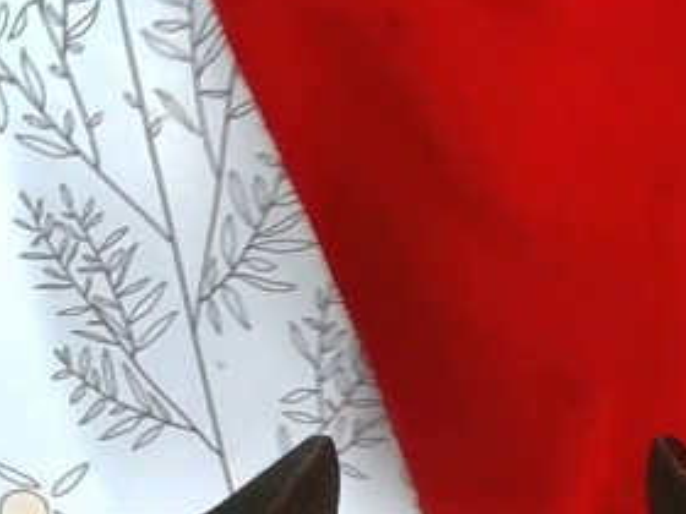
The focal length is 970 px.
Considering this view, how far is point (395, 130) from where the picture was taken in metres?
0.15

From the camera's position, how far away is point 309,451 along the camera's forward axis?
137 millimetres

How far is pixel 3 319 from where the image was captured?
174mm

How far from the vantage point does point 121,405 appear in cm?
17.6

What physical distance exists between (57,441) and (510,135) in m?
0.10

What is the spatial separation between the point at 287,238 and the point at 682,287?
0.07 metres

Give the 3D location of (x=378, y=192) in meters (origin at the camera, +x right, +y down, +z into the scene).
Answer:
(0.006, -0.010, 0.157)

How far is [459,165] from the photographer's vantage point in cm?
15.3

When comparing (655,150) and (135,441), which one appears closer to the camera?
(655,150)

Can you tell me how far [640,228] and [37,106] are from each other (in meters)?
0.10

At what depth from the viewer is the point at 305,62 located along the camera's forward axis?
15.3 cm

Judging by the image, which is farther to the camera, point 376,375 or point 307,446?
point 376,375

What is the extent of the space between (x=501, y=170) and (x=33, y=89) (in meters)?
0.07

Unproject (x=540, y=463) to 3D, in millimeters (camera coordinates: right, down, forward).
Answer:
(35, 37, 167)

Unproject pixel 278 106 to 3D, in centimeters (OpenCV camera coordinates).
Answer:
(-1.0, -2.3, 15.7)

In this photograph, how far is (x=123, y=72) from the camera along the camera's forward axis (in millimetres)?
159

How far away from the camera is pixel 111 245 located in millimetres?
168

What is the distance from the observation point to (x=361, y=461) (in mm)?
175

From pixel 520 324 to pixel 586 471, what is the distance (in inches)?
1.23

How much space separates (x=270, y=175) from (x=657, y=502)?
3.15 inches
